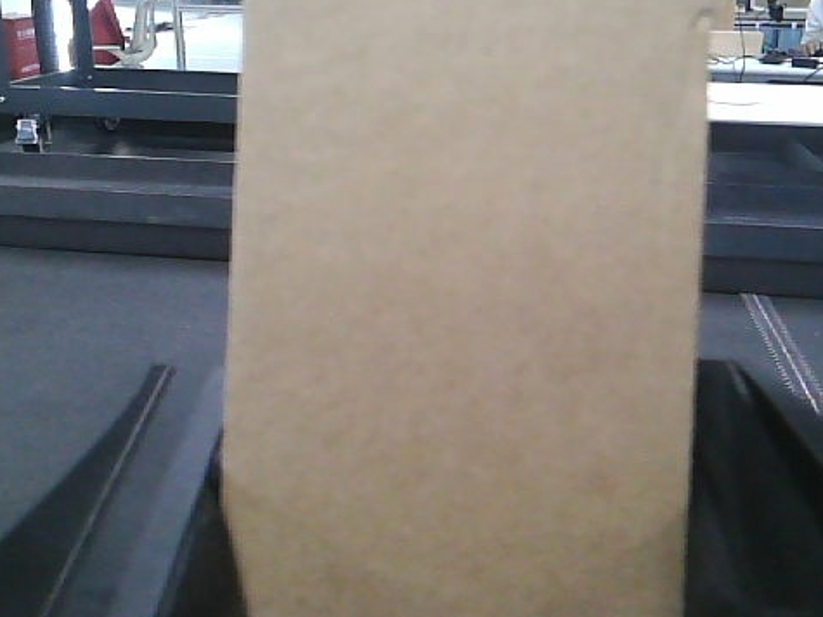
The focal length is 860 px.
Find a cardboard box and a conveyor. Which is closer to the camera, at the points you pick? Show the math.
Cardboard box: pixel (466, 233), depth ≈ 9.1 cm
Conveyor: pixel (26, 319), depth ≈ 85.2 cm
Depths: 9.1 < 85.2
Answer: cardboard box
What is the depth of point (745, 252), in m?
0.91
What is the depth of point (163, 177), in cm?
111.0
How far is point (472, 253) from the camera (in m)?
0.09
